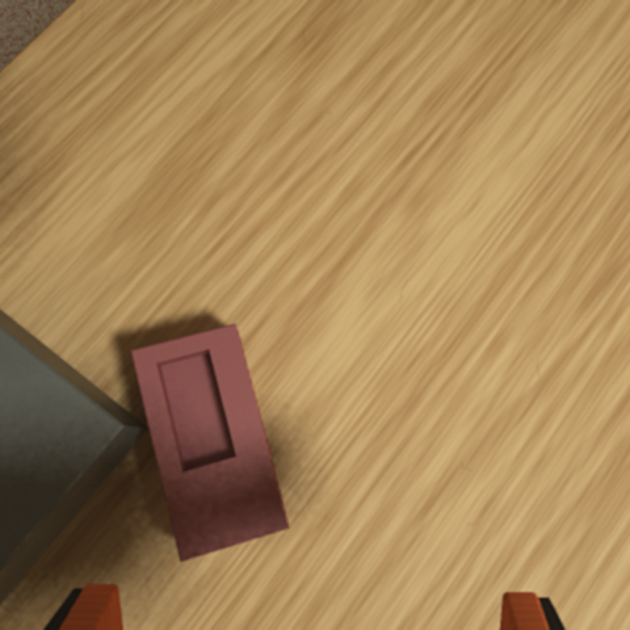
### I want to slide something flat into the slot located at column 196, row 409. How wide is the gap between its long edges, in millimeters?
17 mm.

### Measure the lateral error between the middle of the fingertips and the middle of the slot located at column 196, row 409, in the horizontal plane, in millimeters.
55 mm.

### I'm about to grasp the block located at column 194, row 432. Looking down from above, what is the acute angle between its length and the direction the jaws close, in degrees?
73°.

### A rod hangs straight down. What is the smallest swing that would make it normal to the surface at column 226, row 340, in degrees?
0°.

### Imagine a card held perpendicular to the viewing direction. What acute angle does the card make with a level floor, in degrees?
11°.

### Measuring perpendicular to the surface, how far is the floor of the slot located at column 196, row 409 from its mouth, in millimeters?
9 mm.

